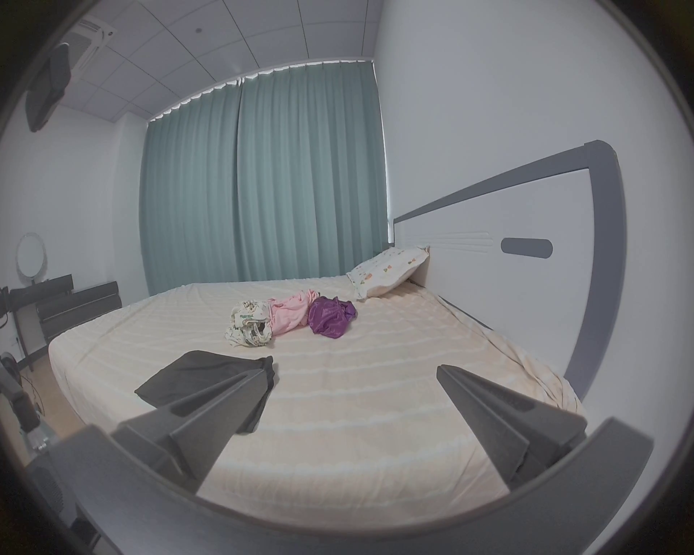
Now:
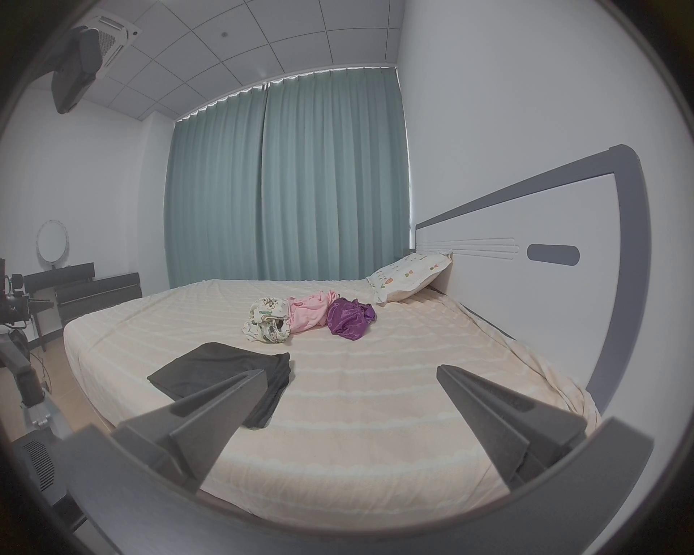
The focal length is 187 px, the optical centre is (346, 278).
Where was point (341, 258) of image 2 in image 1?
[320, 255]
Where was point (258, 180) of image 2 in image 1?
[234, 179]
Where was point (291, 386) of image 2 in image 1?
[276, 389]
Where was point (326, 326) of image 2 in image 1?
[308, 326]
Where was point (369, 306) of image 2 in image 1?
[349, 303]
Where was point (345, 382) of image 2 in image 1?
[328, 381]
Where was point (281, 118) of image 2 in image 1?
[255, 114]
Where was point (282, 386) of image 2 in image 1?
[267, 389]
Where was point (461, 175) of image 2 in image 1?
[436, 170]
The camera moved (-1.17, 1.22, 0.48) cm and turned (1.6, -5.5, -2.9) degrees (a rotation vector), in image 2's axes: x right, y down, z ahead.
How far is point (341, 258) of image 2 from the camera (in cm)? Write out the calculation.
In image 1: (320, 255)
Lens distortion: small
Corrected for the turn = (320, 255) rotated by (-1.6, 5.5, 2.9) degrees = (339, 260)
Disparity in x = 339 - 341 = -2 px, too small to triangulate
Depth ≈ 192.9 cm
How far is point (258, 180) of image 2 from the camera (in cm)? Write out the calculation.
In image 1: (234, 179)
Lens distortion: too large to triangulate
Depth ≈ 184.6 cm
